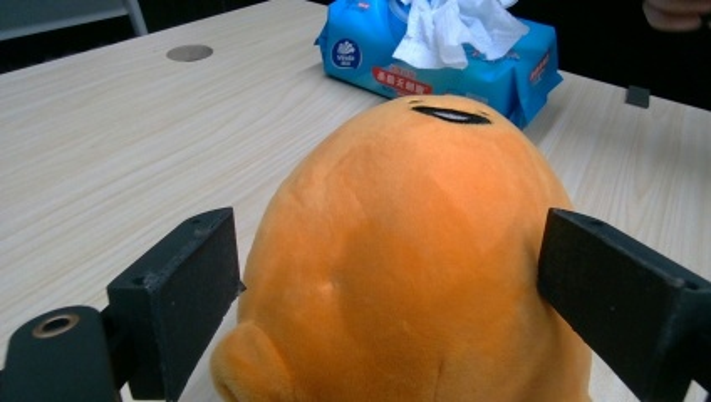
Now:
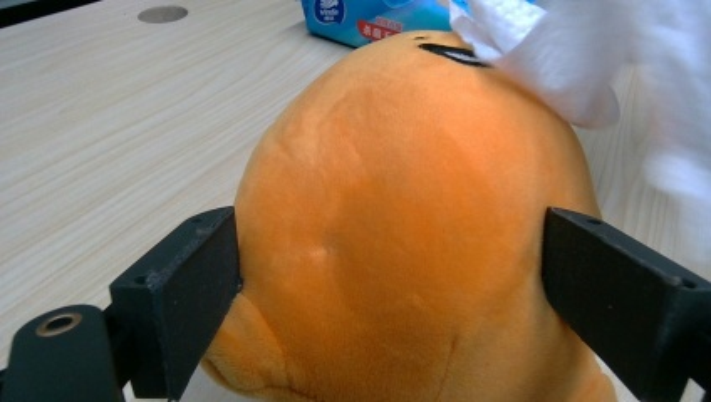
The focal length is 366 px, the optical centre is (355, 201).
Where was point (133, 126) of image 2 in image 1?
[158, 162]
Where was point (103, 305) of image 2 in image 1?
hidden
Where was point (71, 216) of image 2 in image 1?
[98, 249]
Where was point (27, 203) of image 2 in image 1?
[59, 234]
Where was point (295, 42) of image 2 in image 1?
[313, 83]
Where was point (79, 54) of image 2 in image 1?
[112, 89]
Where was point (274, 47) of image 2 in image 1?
[292, 88]
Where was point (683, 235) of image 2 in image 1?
hidden
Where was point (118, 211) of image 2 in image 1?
[141, 246]
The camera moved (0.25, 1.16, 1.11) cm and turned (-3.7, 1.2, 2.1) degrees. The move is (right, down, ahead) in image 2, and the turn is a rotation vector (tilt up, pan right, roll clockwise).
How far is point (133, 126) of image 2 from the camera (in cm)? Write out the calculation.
Same point in image 1: (158, 162)
Lens distortion: small
With the camera's turn undone = (158, 162) rotated by (3.7, -1.2, -2.1) degrees = (145, 145)
Parallax in y = 145 − 126 = 19 px
Pixels from centre = 145 − 201 = -56 px
Depth = (focal length × move down − pixels from centre × move ahead) / parallax = (366 × 1.16 − (-56) × 1.11) / 19 = (424.56 − (-62.16)) / 19 = 486.72 / 19 = 25.6 cm
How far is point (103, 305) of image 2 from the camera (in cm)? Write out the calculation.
Same point in image 1: hidden, so can't triangulate
Estimated depth ≈ 16.2 cm
